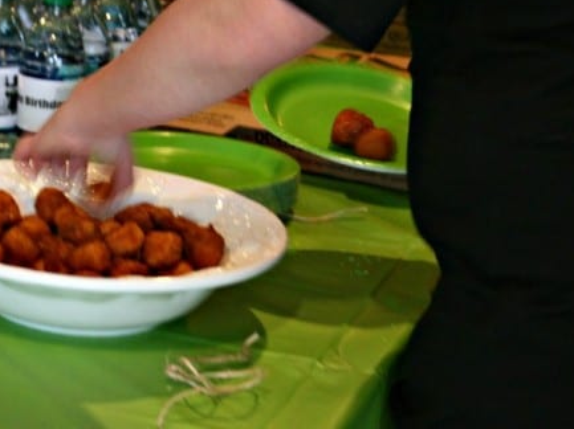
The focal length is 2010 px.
<question>camera to the green plate at [223, 164] distance pls
(in metres)</question>
<answer>2.11</answer>
<question>how far away is the white bowl from the camera in this shot
(in metres)</question>
<answer>1.63</answer>
<question>Find the depth of the food pile at [89, 237]. (in metres)</question>
<answer>1.73</answer>
<question>Estimate depth: the spot at pixel [226, 27]. (in metres)</question>
<answer>1.55</answer>
